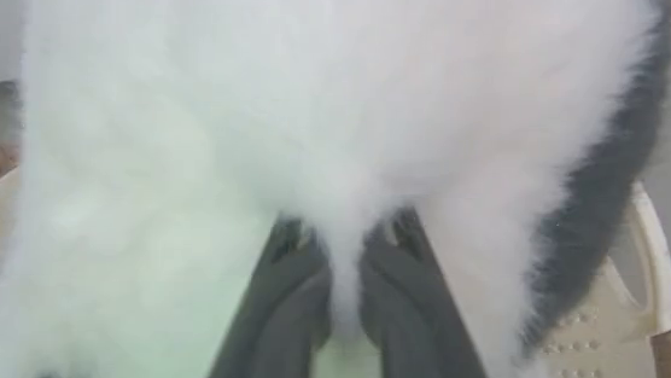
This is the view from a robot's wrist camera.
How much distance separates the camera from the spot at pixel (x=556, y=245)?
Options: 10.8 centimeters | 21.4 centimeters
10.8 centimeters
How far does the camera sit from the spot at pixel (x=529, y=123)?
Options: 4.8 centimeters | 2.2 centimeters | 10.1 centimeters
10.1 centimeters
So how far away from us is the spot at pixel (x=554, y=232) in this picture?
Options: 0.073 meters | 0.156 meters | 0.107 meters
0.107 meters
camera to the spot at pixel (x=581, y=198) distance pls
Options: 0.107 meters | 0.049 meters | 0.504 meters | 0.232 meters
0.107 meters
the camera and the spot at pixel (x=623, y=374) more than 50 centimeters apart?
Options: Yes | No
No
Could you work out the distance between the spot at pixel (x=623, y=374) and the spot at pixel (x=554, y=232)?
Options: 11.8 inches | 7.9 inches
7.9 inches
